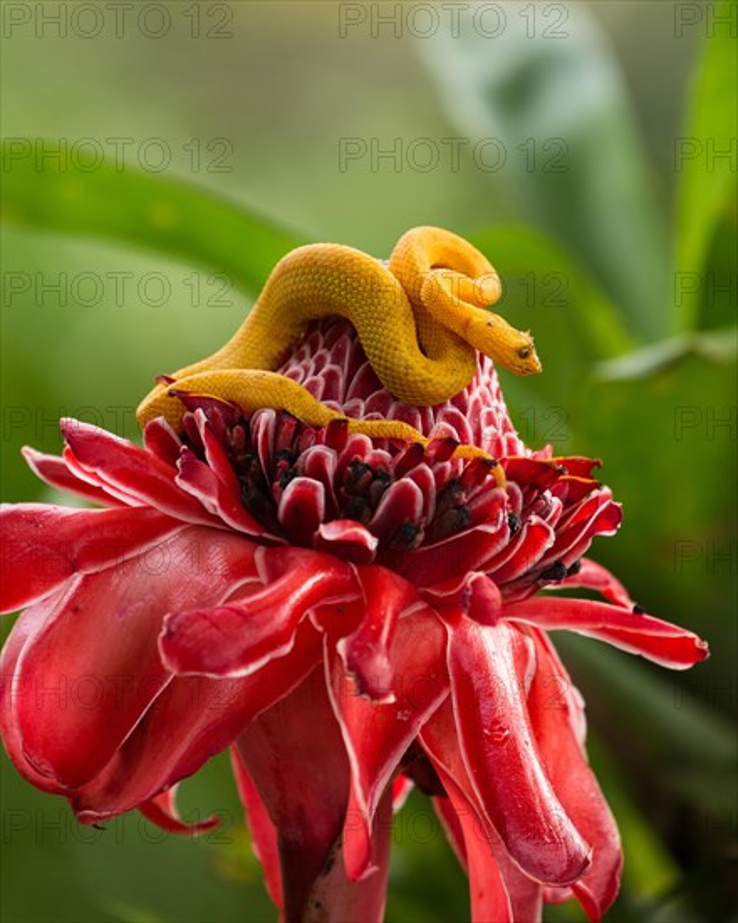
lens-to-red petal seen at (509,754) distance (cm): 37.8
